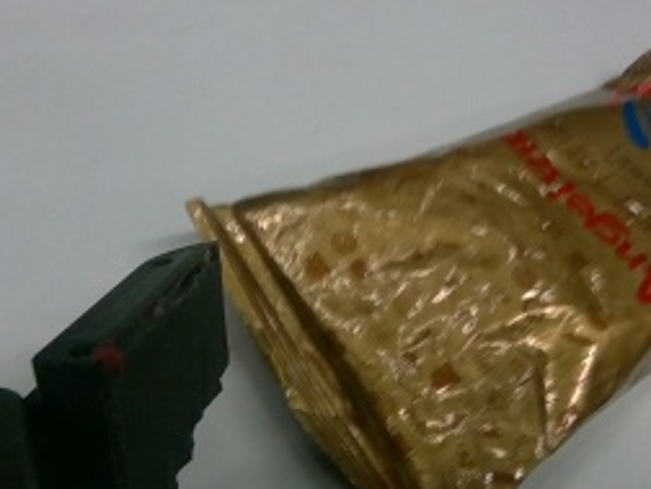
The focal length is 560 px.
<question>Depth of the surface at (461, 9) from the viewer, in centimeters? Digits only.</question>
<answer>24.2</answer>
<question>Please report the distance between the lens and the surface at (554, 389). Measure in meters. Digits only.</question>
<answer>0.117</answer>
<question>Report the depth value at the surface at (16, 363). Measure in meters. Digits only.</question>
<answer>0.135</answer>
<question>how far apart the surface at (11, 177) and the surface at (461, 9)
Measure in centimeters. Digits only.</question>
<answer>18.4</answer>
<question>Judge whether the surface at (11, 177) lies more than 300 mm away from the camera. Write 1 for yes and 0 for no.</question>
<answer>0</answer>
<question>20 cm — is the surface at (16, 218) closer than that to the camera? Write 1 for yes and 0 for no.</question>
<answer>1</answer>
